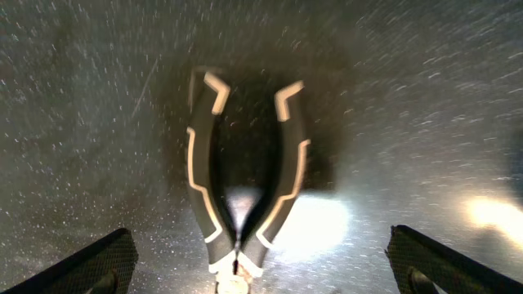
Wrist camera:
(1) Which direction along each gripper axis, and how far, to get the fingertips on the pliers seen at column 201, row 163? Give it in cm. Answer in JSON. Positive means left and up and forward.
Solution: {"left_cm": 2.8, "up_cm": 1.3, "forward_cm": 3.6}
